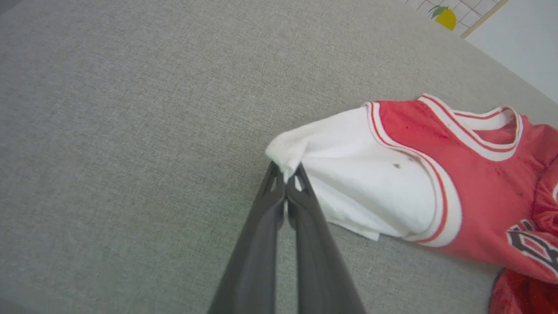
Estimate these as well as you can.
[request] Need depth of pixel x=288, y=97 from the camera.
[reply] Roughly 0.179 m.
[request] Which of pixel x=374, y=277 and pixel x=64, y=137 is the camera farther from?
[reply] Pixel x=374, y=277.
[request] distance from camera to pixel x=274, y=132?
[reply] Roughly 0.166 m.
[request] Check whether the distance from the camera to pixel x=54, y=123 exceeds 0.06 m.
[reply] Yes.
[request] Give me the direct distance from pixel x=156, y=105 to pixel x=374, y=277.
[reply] Roughly 0.195 m.
